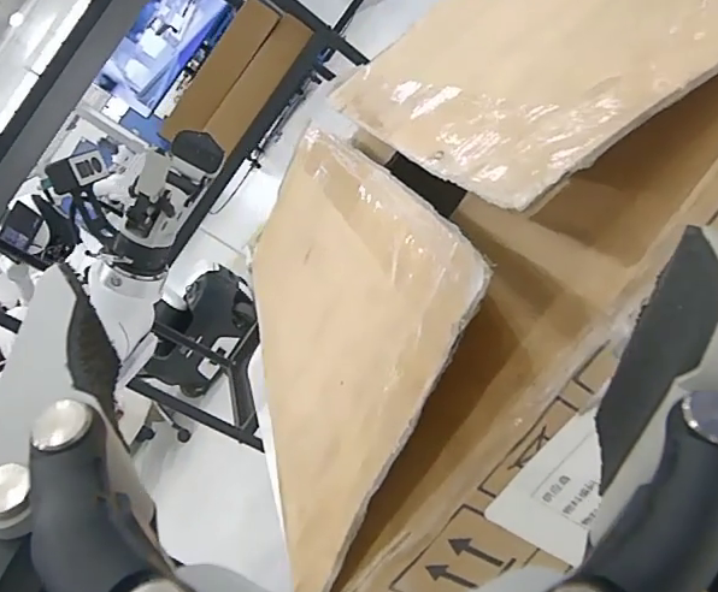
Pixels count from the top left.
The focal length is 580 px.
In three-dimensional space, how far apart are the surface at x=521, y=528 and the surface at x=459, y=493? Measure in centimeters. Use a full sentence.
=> The surface at x=459, y=493 lies at a distance from the surface at x=521, y=528 of about 2.4cm.
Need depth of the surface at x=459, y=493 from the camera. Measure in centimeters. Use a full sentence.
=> The range from the camera to the surface at x=459, y=493 is 16.3cm.
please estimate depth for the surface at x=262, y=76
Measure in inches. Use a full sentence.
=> The surface at x=262, y=76 sits 40.6in from the camera.
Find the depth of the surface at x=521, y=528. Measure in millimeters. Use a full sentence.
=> From the lens, the surface at x=521, y=528 is about 171mm away.
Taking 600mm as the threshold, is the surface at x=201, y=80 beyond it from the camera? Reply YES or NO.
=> YES
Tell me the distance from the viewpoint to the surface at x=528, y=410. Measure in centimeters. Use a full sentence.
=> The surface at x=528, y=410 is at a depth of 15.3cm.
